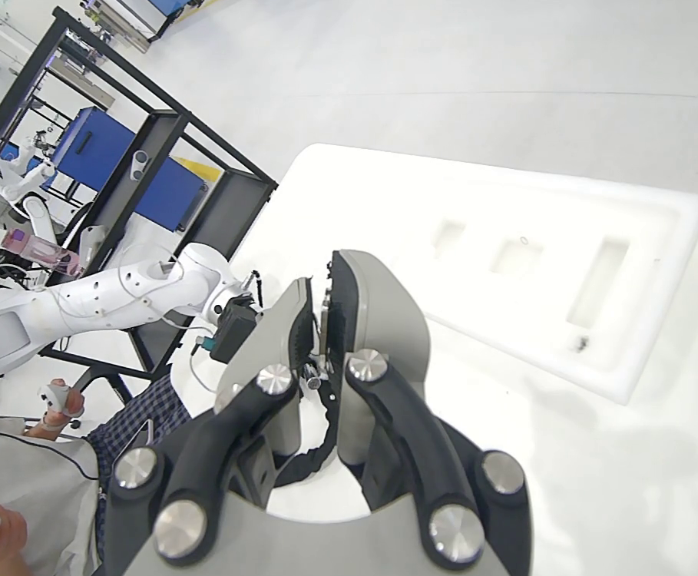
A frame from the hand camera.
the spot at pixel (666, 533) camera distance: 29.3cm.
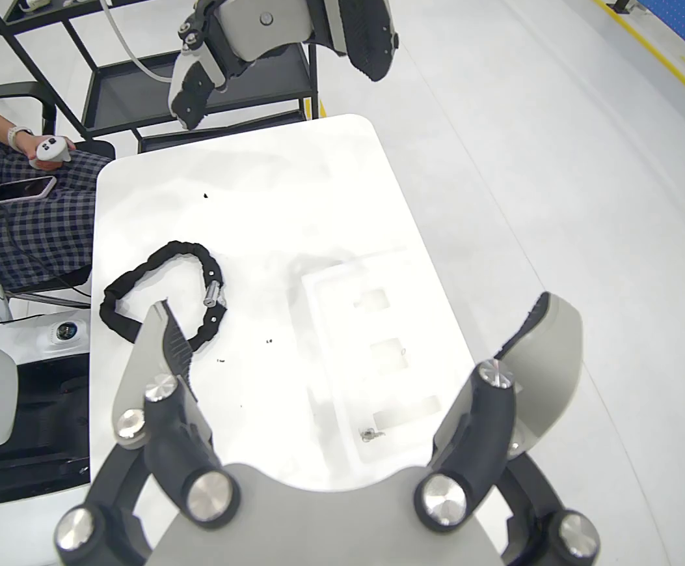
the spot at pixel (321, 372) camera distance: 48.2cm.
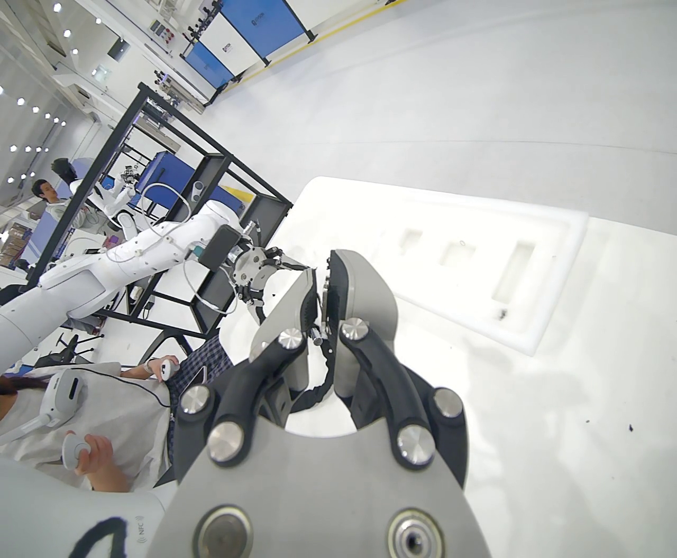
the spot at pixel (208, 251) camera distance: 36.6cm.
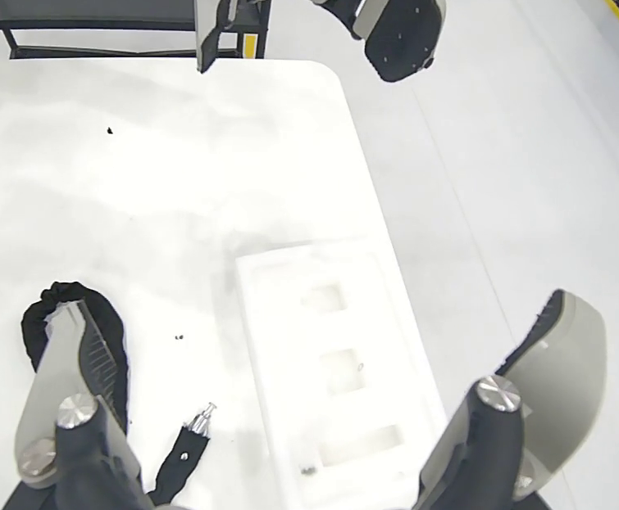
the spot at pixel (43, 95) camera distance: 56.5cm.
